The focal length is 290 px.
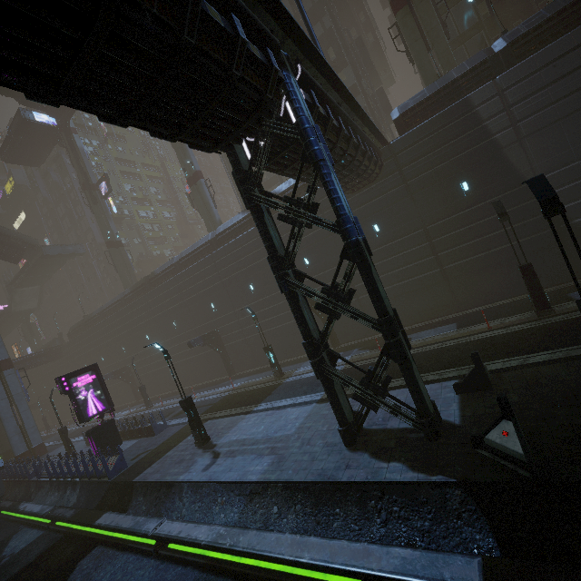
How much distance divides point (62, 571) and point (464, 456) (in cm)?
1502

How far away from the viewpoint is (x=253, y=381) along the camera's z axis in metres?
23.2

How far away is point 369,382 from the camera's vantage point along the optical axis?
8664mm

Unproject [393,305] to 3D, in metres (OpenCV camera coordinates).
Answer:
(7.44, 1.08, 20.97)

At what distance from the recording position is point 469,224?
17.9 m

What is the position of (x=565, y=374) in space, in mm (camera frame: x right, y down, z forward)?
(8094, 2475, 8562)

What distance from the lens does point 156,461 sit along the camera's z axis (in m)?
14.9

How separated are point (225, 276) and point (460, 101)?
2170 cm

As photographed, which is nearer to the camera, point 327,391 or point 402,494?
point 402,494

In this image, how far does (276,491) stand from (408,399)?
556 cm

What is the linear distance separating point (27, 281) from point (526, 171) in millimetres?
72649

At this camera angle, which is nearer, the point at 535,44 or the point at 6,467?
the point at 535,44

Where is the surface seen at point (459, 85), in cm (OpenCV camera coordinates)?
(1008, -1219, 1730)

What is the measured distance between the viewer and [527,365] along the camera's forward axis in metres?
9.80

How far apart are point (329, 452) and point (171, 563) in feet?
19.8

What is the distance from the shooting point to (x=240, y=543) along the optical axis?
7.79 metres

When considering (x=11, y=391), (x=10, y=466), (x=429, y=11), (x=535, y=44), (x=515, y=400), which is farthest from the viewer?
(x=11, y=391)

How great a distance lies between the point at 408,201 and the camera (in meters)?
19.2

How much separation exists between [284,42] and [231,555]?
14.7 m

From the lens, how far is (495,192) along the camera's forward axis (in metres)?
17.0

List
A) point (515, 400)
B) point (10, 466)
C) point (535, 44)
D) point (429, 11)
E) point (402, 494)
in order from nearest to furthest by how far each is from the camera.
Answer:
1. point (402, 494)
2. point (515, 400)
3. point (535, 44)
4. point (429, 11)
5. point (10, 466)

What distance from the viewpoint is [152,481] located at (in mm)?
12930

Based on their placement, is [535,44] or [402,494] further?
[535,44]
